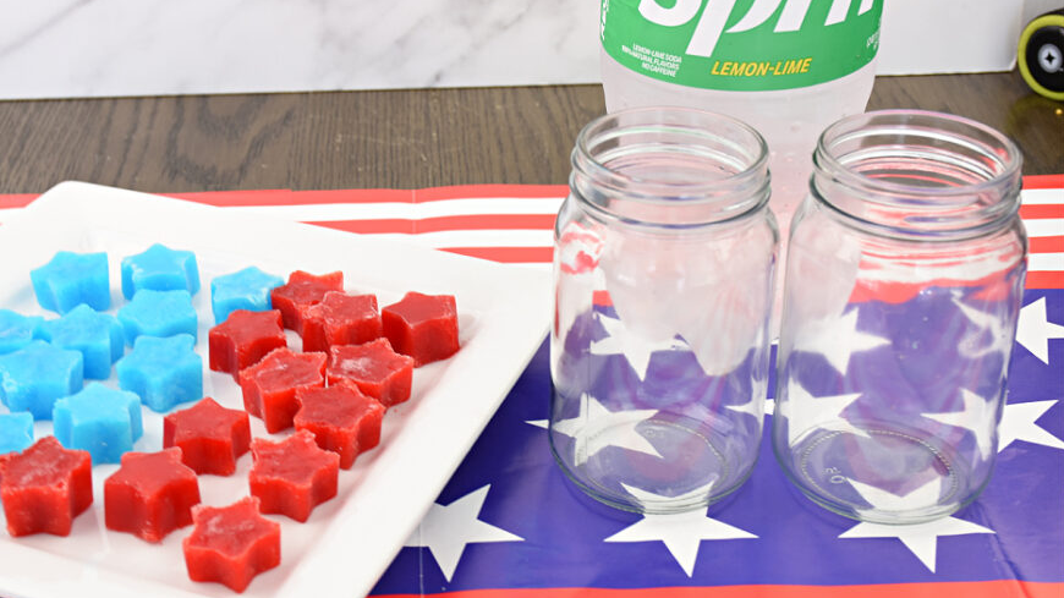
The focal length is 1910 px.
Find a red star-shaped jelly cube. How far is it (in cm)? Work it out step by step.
Location: (43, 488)
Edges: (6, 522), (84, 450)
Size in pixels = √((84 - 6)² + (522 - 450)²) = 106 px
Physical size ≈ 3.6 cm
Distance from the camera = focal length · physical size / size in pixels = 1910 · 3.6 / 106 = 64.9 cm
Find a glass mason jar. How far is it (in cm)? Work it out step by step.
Location: (900, 313)
Edges: (873, 520), (926, 114)
Size in pixels = √((926 - 873)² + (520 - 114)²) = 409 px
Physical size ≈ 14.6 cm
Distance from the camera = focal length · physical size / size in pixels = 1910 · 14.6 / 409 = 68.2 cm
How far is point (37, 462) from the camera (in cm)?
65.4
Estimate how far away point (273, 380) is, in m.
0.70
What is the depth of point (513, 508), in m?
0.69
